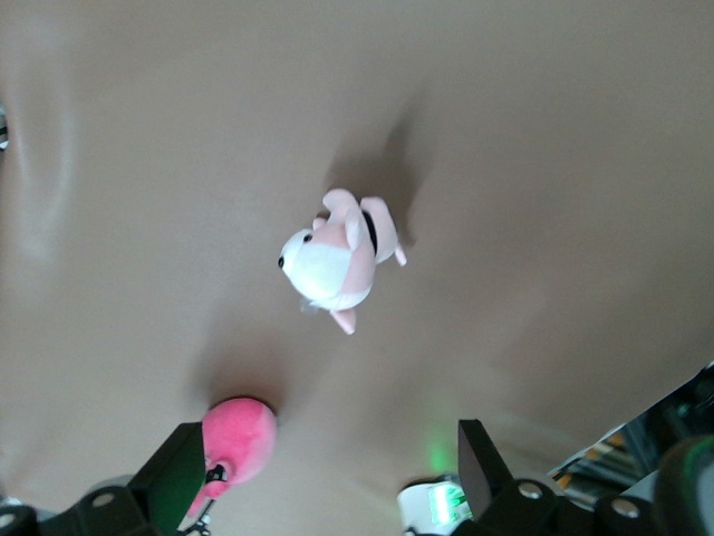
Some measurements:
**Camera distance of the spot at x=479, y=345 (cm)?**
74.6

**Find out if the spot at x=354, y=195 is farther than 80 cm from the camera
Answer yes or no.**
no

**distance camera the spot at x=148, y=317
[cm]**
75.3

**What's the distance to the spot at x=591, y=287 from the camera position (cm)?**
66.5

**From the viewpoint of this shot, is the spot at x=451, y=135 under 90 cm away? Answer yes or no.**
yes

